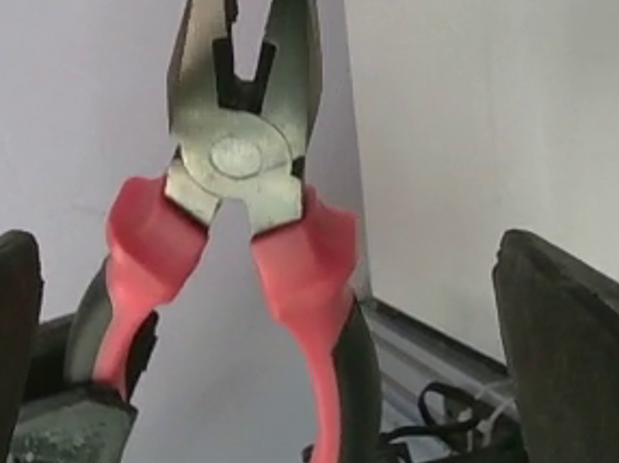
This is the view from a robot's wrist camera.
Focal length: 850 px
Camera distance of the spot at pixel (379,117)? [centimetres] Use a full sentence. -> The distance between the lens and the spot at pixel (379,117) is 63.4 centimetres.
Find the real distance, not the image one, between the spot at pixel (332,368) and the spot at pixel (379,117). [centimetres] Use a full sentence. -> The distance from the spot at pixel (332,368) to the spot at pixel (379,117) is 47.4 centimetres.
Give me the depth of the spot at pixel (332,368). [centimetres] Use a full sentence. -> The range from the camera to the spot at pixel (332,368) is 17.6 centimetres.
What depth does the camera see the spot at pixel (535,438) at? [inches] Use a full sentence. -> Relative to the camera, the spot at pixel (535,438) sits at a depth of 5.2 inches.
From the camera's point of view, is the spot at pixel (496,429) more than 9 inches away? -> yes
